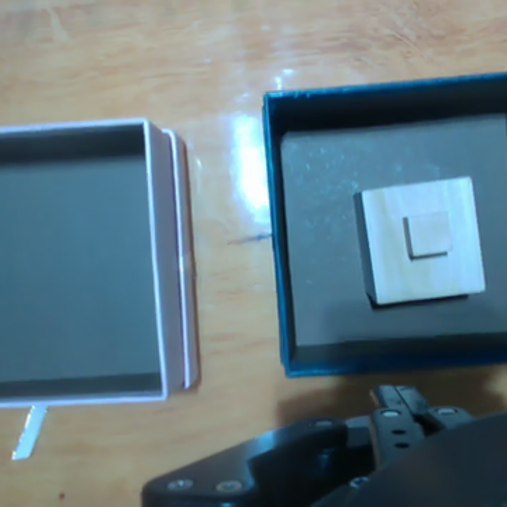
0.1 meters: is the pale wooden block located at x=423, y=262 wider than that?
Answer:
no
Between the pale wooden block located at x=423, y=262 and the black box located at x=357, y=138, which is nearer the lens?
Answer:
the pale wooden block
